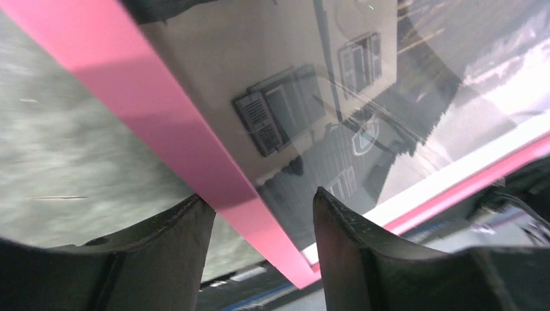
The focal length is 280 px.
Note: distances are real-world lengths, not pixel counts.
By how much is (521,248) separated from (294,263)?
18.8 cm

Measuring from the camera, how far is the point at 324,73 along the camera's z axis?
122 millimetres

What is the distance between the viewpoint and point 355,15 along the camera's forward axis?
0.11 m

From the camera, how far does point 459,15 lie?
0.13m

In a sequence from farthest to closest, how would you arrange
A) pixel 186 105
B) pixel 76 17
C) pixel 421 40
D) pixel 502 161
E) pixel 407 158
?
pixel 502 161
pixel 407 158
pixel 421 40
pixel 186 105
pixel 76 17

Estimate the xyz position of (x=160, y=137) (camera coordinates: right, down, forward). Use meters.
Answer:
(-0.041, -0.007, 0.101)

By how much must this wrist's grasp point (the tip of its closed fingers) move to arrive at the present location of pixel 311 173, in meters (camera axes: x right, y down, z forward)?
(0.028, -0.008, 0.016)

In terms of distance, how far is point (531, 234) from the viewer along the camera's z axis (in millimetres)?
550

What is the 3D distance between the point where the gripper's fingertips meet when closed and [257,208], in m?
0.01

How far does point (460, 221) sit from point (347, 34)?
0.37 meters

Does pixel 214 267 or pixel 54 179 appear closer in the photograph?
pixel 54 179

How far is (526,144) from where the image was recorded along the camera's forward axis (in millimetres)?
252

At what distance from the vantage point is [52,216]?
12.0 cm

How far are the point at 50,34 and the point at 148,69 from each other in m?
0.02

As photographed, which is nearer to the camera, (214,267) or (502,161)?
(214,267)

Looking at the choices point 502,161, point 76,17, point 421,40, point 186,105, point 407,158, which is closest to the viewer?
point 76,17

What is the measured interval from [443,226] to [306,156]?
30.2 cm

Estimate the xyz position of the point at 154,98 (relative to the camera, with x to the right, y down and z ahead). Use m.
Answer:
(-0.039, -0.019, 0.091)

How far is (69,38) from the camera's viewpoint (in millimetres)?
73

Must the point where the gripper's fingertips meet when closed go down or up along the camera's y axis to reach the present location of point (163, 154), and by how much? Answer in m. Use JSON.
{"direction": "up", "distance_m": 0.018}

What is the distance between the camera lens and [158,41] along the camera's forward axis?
88 millimetres

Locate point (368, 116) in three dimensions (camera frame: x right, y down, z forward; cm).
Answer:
(5.1, -2.2, 15.1)

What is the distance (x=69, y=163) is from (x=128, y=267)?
2.70 inches

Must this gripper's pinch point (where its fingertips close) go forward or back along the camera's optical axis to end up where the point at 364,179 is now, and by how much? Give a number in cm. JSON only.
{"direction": "forward", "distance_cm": 4.1}

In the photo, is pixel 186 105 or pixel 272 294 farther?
pixel 272 294

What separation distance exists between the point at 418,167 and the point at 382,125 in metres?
0.07

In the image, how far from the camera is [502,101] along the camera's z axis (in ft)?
0.63
